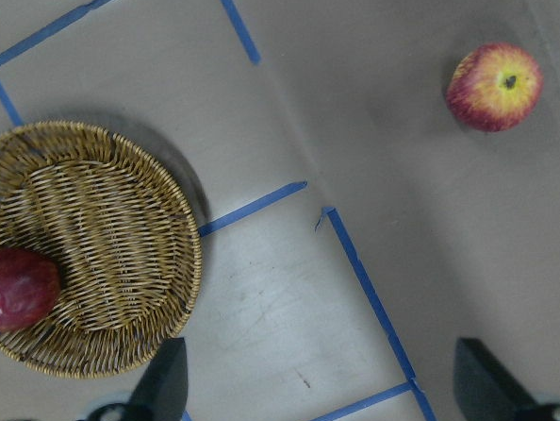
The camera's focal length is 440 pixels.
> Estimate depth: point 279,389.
Point 279,389 sits about 0.482 meters away.
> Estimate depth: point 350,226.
Point 350,226 sits about 0.448 meters away.
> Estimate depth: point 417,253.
Point 417,253 sits about 0.450 meters away.
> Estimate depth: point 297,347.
Point 297,347 sits about 0.473 meters away.
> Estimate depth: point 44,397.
Point 44,397 sits about 0.499 meters away.
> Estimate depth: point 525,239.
Point 525,239 sits about 0.441 meters away.
